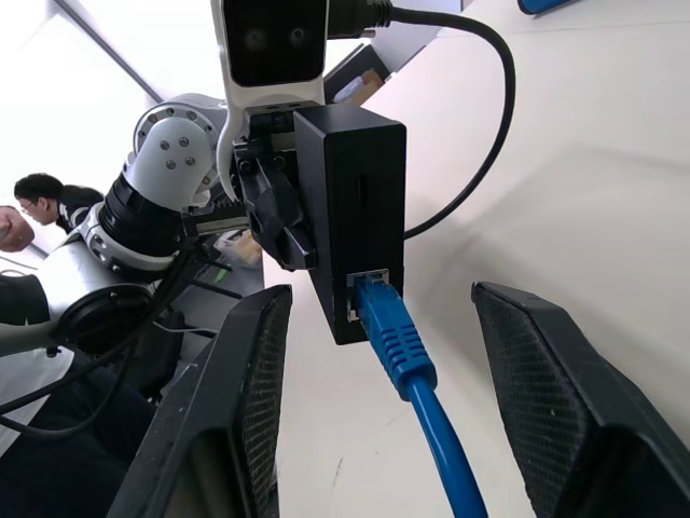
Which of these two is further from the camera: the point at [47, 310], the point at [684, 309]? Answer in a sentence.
I'd go with the point at [47, 310].

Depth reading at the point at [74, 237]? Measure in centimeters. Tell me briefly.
28.7 centimetres or so.

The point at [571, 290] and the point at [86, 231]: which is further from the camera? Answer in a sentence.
I think the point at [86, 231].

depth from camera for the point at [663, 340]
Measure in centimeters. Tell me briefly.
16.6 centimetres.

